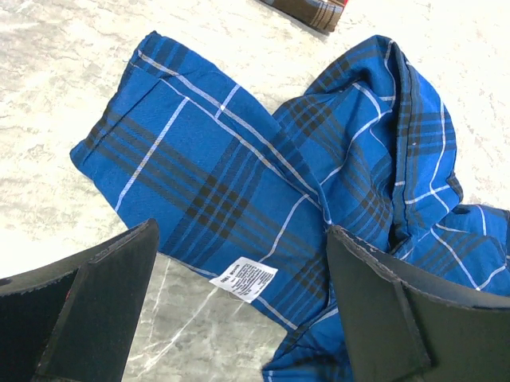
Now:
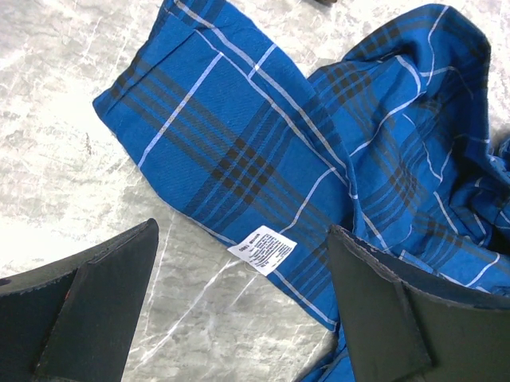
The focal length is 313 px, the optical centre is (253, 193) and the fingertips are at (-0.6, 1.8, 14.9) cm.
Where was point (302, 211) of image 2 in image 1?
[279, 239]
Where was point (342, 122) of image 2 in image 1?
[311, 151]
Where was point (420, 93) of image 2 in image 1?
[381, 116]
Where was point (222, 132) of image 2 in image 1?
[193, 171]
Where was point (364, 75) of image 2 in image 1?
[323, 107]
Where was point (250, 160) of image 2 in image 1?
[223, 196]
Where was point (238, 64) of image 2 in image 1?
[204, 106]
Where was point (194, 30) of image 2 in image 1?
[159, 79]
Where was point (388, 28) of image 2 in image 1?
[339, 62]
